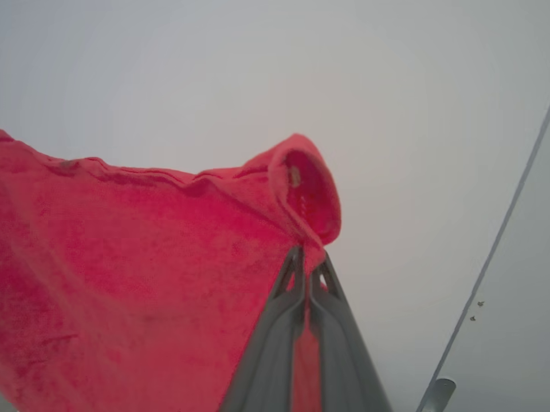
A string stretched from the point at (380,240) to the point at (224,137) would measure 28.2 centimeters.
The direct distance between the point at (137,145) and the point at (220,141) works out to 13.9 centimeters.
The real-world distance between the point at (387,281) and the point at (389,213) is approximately 11.2 centimeters.
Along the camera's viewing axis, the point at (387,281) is 42.5 centimeters out.
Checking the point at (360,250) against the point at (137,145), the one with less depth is the point at (360,250).
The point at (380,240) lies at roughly 40.3 centimeters from the camera.
